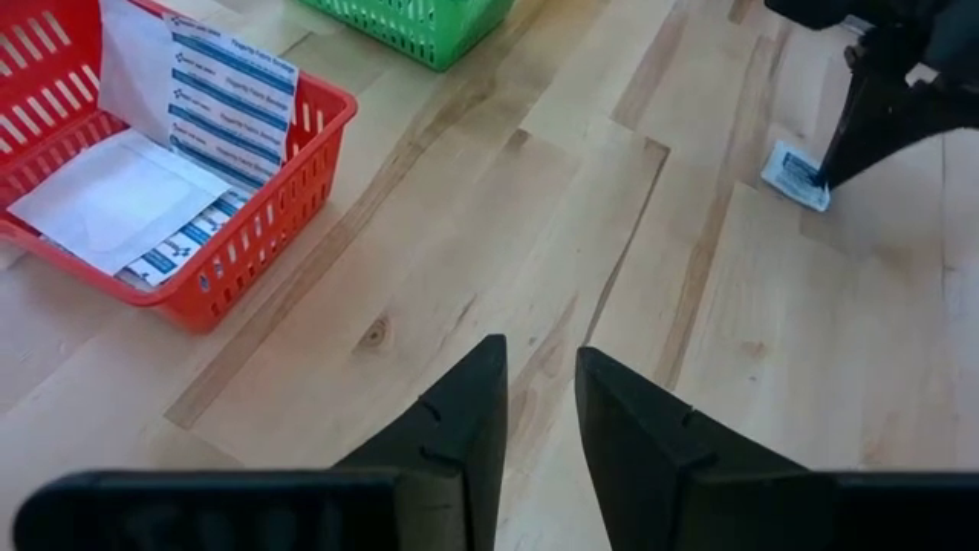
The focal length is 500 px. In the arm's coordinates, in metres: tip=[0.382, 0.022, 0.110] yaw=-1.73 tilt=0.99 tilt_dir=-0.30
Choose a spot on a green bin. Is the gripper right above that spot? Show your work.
Green bin: pixel (433, 29)
Where the gripper would land: (466, 479)
Gap right in the image ~ -0.034 m
Gap up in the image ~ 0.227 m
Image right, in the arm's axes = (cos(yaw), sin(yaw)) = (cos(-1.73), sin(-1.73)) = (-0.159, -0.987)
Image up, in the arm's axes = (-sin(yaw), cos(yaw)) = (0.987, -0.159)
Move = gap right * image right + gap up * image up = -0.034 * (-0.159, -0.987) + 0.227 * (0.987, -0.159) = (0.229, -0.003) m
New position = tip + move = (0.382, 0.022) + (0.229, -0.003) = (0.611, 0.019) m
Distance to move = sqrt(0.229**2 + (-0.003)**2) = 0.229 m
Lined up (within 0.02 m)? 0.229 >= 0.02, so no
